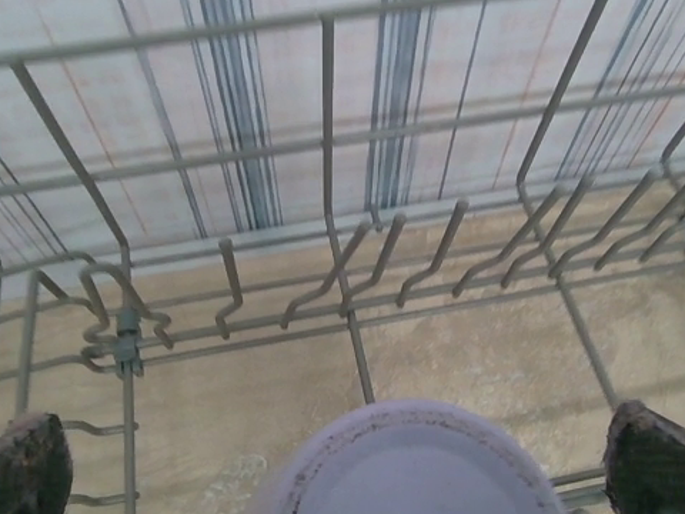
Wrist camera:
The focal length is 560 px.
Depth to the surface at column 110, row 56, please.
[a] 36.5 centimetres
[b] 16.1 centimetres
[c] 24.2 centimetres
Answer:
[c] 24.2 centimetres
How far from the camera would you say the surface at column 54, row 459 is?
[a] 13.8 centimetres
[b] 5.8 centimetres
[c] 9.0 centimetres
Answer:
[c] 9.0 centimetres
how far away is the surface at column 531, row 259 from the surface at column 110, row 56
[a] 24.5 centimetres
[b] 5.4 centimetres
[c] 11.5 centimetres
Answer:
[a] 24.5 centimetres
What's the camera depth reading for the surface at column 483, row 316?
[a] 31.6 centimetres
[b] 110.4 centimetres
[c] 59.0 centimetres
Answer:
[a] 31.6 centimetres
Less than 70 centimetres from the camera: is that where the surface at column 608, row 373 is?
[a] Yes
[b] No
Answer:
[a] Yes
